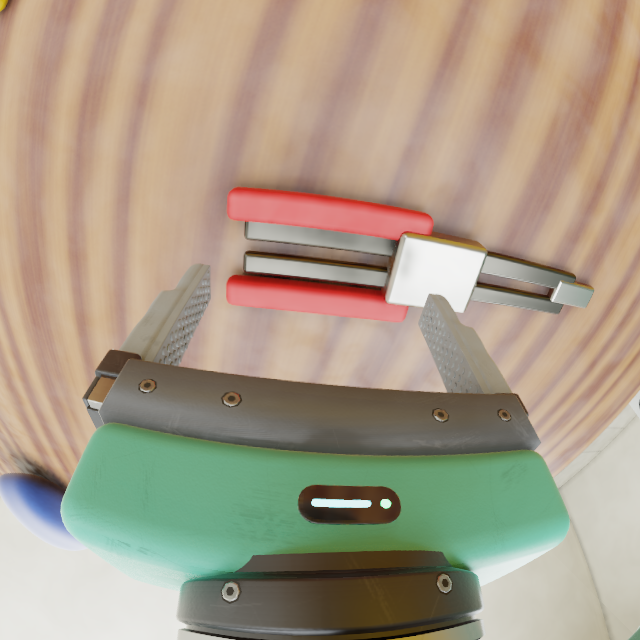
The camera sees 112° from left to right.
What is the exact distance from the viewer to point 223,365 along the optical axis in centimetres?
25.2

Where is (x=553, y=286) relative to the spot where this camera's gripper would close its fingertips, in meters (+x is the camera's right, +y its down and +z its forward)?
(0.179, -0.013, 0.043)

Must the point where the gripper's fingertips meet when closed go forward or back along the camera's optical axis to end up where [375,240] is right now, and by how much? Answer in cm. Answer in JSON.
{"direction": "forward", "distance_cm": 2.4}

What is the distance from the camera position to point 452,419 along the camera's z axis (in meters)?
0.07

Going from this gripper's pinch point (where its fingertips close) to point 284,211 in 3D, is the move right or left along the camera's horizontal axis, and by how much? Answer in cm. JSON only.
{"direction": "left", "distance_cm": 1.9}

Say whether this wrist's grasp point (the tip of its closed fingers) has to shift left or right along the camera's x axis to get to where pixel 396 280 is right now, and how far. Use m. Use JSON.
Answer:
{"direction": "right", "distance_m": 0.046}

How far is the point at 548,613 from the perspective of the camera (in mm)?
1215

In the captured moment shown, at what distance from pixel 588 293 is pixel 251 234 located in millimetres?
266

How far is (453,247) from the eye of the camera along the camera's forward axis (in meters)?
0.18

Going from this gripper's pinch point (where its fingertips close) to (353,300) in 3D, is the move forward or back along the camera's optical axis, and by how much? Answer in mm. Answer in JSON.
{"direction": "forward", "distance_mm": 41}

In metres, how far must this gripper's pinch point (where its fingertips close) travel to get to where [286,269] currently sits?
0.04

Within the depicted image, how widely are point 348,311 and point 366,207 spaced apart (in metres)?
0.07

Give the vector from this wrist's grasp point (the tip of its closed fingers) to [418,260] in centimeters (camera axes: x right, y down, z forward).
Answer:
(5.8, -2.2, 2.1)

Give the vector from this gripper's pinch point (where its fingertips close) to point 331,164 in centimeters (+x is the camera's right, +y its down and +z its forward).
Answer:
(0.6, -7.5, 0.6)

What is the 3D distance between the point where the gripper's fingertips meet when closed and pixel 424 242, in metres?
0.07

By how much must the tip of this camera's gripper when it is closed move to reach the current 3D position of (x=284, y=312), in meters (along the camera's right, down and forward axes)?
(-0.024, 0.007, 0.061)

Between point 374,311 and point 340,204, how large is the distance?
7.3 centimetres

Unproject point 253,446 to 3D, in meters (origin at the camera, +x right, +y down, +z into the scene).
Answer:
(-0.014, 0.026, 0.064)

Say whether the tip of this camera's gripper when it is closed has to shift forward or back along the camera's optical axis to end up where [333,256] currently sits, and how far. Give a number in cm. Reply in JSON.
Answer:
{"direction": "forward", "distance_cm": 3.8}

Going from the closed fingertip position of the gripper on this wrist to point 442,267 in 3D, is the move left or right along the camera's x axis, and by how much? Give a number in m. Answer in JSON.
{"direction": "right", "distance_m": 0.074}
